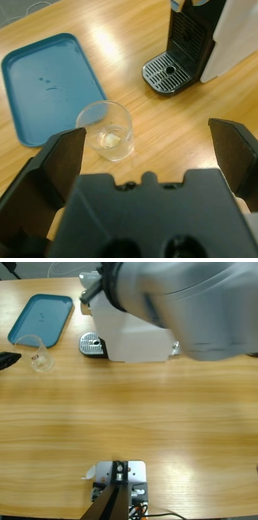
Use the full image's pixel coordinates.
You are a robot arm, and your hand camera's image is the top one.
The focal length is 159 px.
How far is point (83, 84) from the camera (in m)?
0.324
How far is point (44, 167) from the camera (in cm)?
7.3
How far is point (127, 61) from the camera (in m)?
0.345
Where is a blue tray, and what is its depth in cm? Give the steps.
Pixel: (48, 85)
Endpoints: (10, 106), (90, 66)
Size in the image = √((90 - 10)² + (106 - 66)²) = 89 px
Physical size ≈ 17.2 cm
Distance from the camera = focal length · physical size / size in the image = 159 · 17.2 / 89 = 30.7 cm
